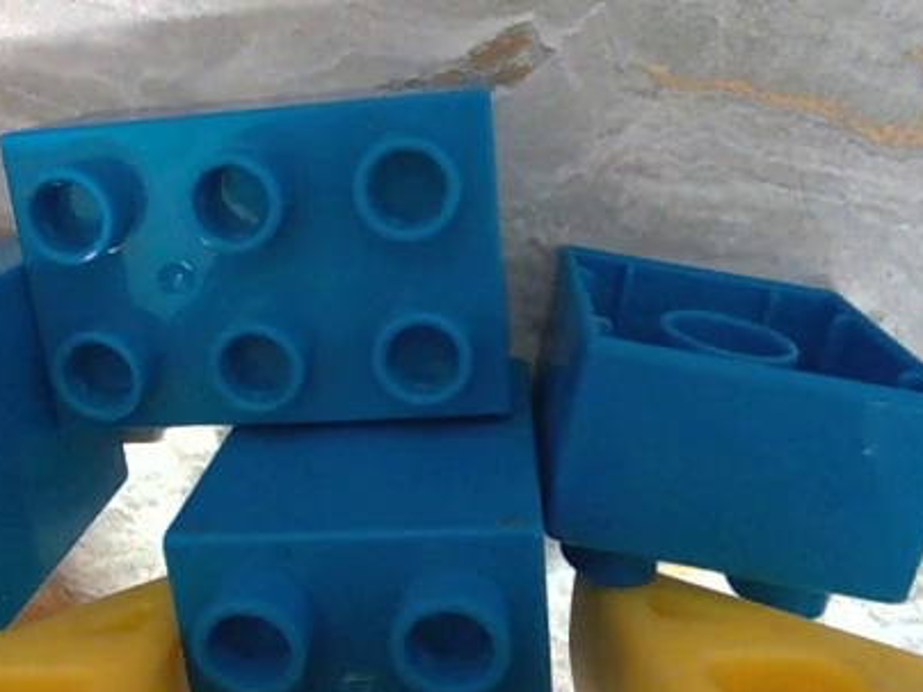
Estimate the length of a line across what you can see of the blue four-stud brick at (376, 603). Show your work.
True size ≈ 3.0 cm
Opposite edges: (180, 620), (544, 590)
Size in pixels = √((544 - 180)² + (620 - 590)²) = 365 px
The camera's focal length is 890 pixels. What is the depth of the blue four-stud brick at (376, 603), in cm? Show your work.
Distance from the camera = focal length × true size / size in pixels = 890 × 3.0 / 365 = 7.3 cm
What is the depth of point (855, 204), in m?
0.097
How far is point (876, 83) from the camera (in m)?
0.093
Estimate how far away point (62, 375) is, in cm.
8.8
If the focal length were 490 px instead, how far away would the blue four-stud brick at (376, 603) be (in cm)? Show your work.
Distance from the camera = focal length × true size / size in pixels = 490 × 3.0 / 365 = 4.0 cm
